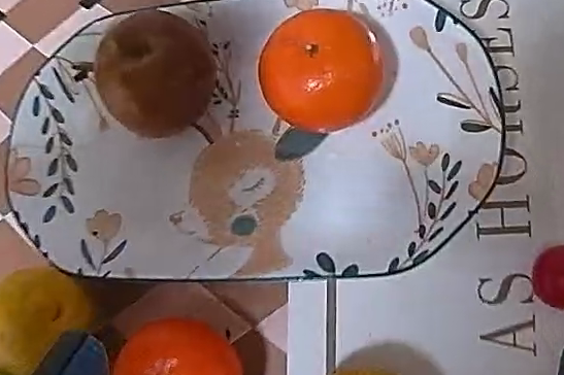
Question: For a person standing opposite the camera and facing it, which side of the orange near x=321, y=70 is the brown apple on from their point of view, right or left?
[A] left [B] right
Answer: B

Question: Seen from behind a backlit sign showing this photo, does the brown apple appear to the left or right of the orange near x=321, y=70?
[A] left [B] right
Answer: B

